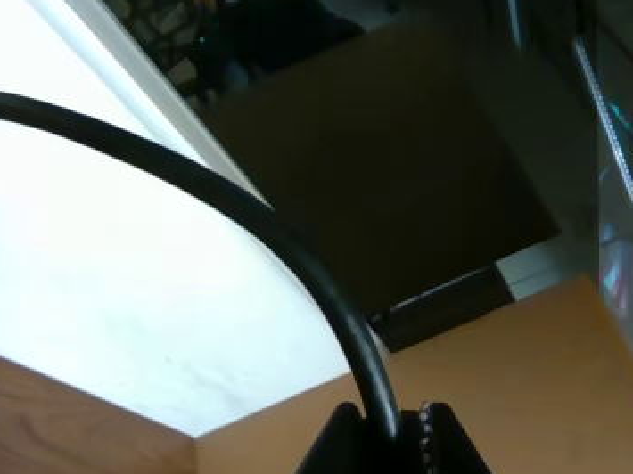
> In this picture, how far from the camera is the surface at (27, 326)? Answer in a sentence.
The range from the camera to the surface at (27, 326) is 29.3 in.
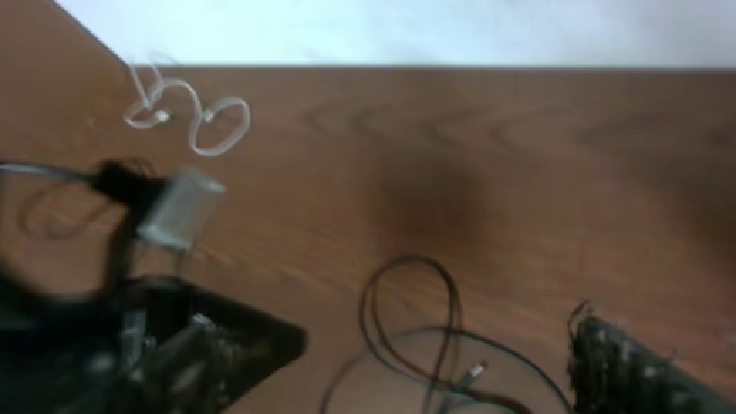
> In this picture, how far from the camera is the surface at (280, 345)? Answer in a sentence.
The range from the camera to the surface at (280, 345) is 11.0 in.
